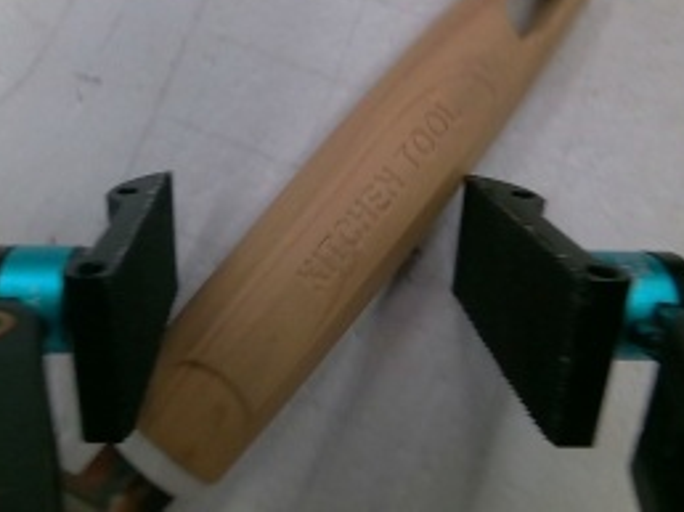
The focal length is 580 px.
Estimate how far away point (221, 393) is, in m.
0.081
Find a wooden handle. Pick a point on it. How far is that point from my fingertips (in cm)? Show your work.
Where the fingertips would meet: at (312, 232), depth ≈ 11.4 cm
Wooden handle: at (287, 293), depth ≈ 8.4 cm
Forward = object depth - fingertip depth = 8.4 - 11.4 = -3.0 cm
Right of the fingertips ≈ -0.6 cm
Down from the fingertips ≈ 0.7 cm
Straight-line distance = √(forward² + right² + down²) = √((-3.0)² + (-0.6)² + 0.7²) = 3.1 cm
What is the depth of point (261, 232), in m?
0.089
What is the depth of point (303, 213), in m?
0.089
